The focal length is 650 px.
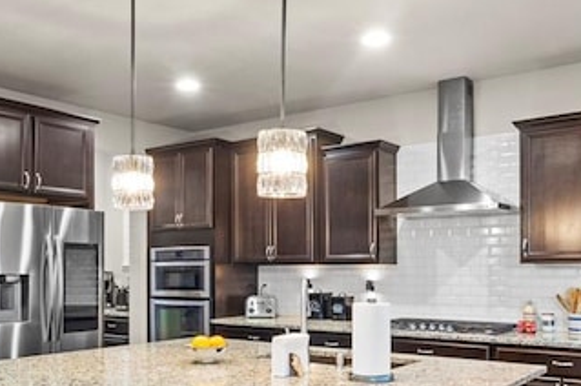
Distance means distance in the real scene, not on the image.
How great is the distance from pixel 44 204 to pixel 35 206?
1.68 feet

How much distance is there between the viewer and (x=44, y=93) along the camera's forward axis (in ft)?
17.5

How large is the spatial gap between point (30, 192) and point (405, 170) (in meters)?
2.86

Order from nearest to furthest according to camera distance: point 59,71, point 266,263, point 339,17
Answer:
point 339,17 → point 59,71 → point 266,263

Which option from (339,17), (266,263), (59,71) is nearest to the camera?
(339,17)

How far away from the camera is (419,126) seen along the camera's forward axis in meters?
5.33

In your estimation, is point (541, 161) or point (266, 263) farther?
point (266, 263)

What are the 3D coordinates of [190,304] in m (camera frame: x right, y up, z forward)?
(-0.87, -0.98, 5.60)

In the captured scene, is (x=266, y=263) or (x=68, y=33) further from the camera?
(x=266, y=263)

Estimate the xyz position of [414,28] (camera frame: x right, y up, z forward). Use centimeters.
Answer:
(73, 96, 399)

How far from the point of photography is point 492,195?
4.88m

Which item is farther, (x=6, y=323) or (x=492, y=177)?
(x=492, y=177)

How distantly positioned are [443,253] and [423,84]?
4.32ft

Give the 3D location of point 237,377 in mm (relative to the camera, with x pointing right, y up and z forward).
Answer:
(-211, -737, 2539)

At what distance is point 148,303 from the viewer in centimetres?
596

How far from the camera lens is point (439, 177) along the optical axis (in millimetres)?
4986

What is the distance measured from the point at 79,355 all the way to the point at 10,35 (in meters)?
2.08

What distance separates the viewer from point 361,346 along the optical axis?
7.87 feet

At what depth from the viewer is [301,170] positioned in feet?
8.85

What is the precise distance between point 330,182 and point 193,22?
1.91m

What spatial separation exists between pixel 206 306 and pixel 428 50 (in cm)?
273

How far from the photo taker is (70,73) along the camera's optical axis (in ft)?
15.9

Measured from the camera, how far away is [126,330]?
6.07m
